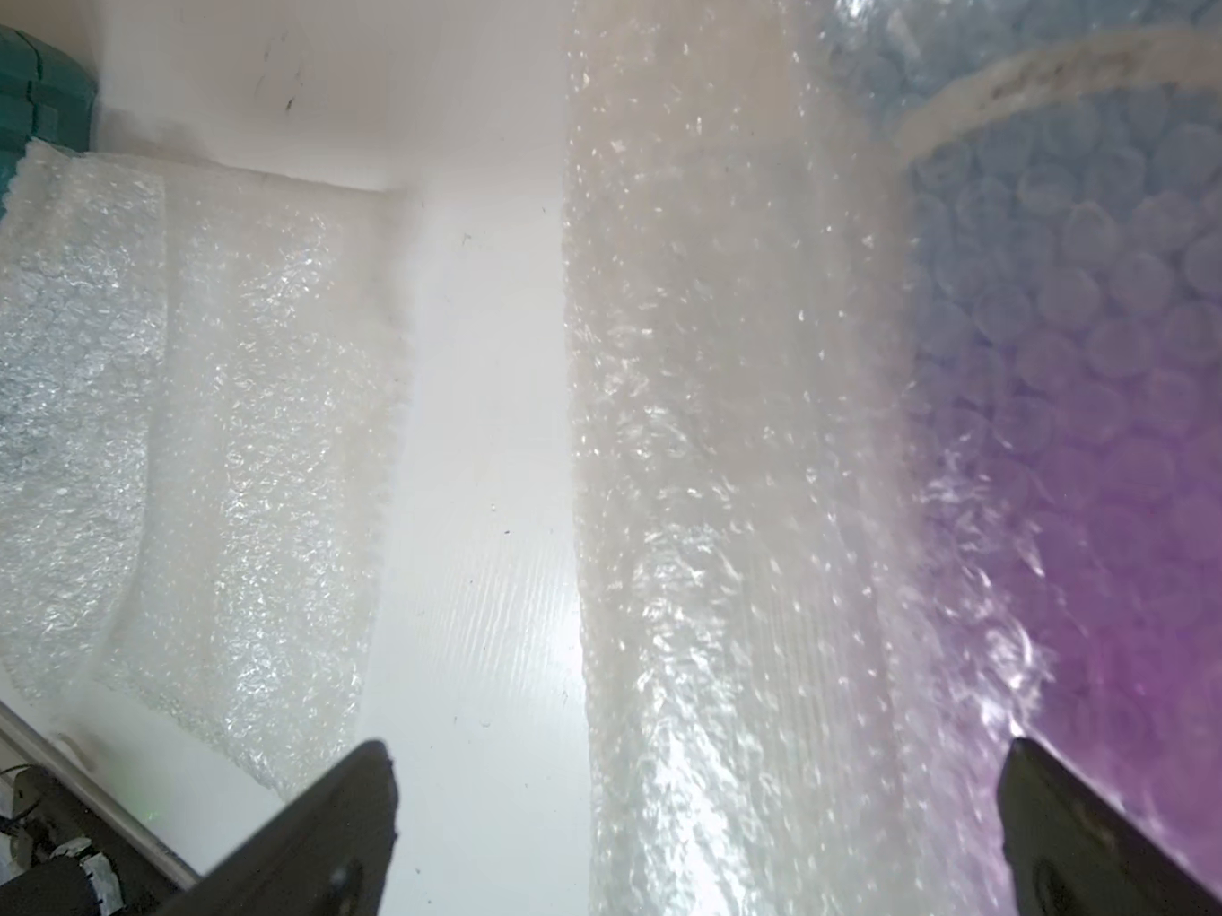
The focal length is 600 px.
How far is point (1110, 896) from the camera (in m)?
0.072
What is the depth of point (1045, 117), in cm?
11.7
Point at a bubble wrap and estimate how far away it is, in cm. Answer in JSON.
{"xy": [179, 365], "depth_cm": 32.1}
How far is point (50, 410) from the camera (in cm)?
35.2
